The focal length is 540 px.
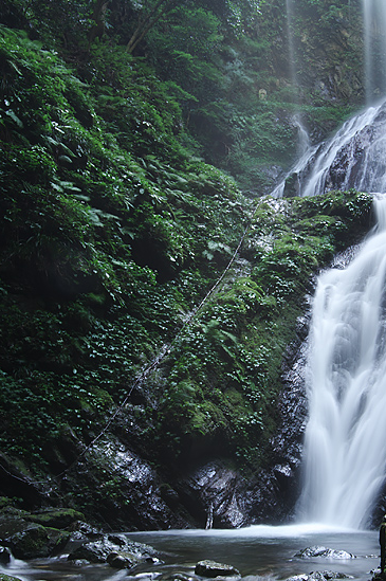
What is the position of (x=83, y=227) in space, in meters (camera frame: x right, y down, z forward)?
(-1.81, -1.05, 9.31)

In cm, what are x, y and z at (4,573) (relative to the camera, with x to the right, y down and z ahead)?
(-180, 272, 523)

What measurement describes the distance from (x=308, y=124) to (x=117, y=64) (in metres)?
9.52

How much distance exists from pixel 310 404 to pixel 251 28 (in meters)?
16.8

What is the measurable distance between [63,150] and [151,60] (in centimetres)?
792

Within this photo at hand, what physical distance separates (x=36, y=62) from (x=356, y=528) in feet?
31.7

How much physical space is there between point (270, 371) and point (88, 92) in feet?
24.4

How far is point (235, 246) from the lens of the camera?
12.3 metres

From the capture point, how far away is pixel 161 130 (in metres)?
13.4

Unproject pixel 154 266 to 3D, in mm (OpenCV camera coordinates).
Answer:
(-716, -459, 10609)

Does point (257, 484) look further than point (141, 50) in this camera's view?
No

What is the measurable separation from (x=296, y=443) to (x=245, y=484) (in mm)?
1255

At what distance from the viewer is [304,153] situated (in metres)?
20.0

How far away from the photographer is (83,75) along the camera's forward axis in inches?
516

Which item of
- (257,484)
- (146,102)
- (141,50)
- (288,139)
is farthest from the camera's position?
(288,139)

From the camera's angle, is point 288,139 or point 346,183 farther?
point 288,139

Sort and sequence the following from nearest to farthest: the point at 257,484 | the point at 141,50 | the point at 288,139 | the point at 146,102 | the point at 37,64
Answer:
the point at 257,484
the point at 37,64
the point at 146,102
the point at 141,50
the point at 288,139

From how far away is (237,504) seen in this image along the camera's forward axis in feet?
26.8

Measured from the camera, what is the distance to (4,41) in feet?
32.7

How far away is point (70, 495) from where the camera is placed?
746 cm

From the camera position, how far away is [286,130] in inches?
804

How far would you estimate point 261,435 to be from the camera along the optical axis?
897 cm

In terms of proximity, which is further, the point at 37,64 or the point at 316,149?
the point at 316,149
